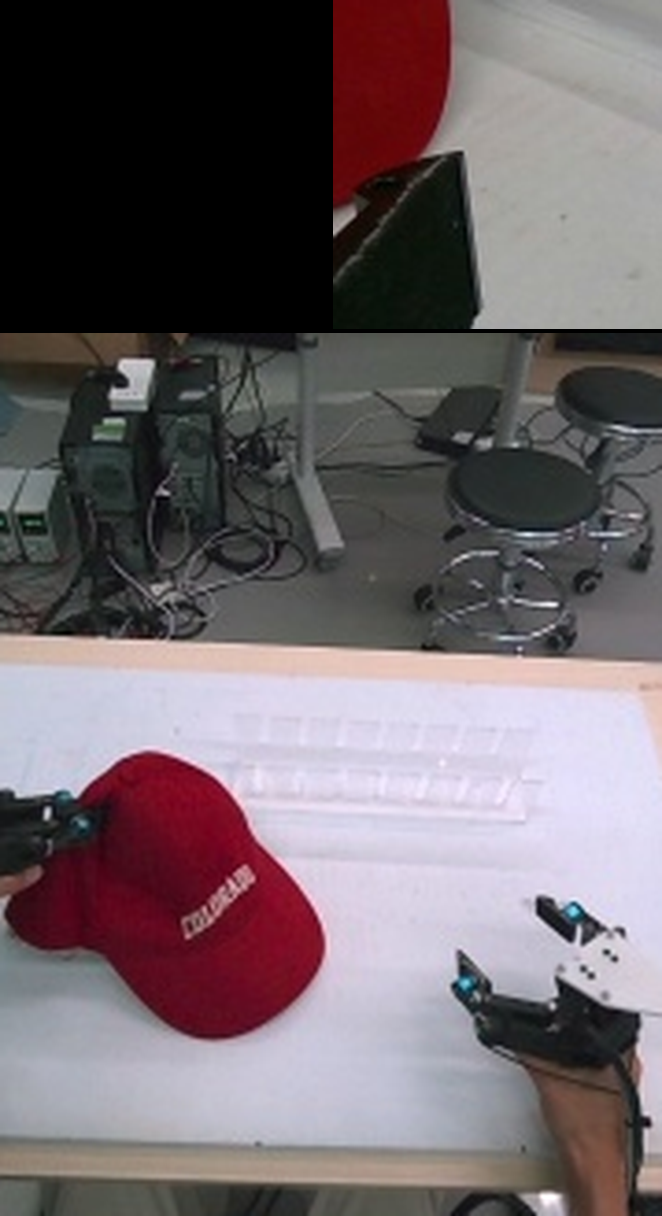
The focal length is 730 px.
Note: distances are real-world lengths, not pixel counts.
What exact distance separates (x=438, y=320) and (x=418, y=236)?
0.012 m

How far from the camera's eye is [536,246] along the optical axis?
20.2cm

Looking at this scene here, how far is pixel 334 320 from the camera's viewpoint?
7.2cm

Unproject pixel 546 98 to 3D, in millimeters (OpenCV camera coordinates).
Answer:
(18, -24, 272)

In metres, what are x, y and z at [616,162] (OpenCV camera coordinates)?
(0.038, -0.001, 0.233)

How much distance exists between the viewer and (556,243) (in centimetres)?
20.2

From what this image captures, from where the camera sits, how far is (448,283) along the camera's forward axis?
96 mm

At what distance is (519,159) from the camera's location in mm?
239

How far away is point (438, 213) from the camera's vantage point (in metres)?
0.094

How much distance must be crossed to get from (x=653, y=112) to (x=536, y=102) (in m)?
0.043

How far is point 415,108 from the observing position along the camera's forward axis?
24.2 centimetres

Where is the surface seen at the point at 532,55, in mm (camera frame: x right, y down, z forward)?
(15, -45, 306)

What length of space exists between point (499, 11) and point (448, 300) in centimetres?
26.6

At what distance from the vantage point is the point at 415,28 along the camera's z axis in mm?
257

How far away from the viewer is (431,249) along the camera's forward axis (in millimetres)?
92
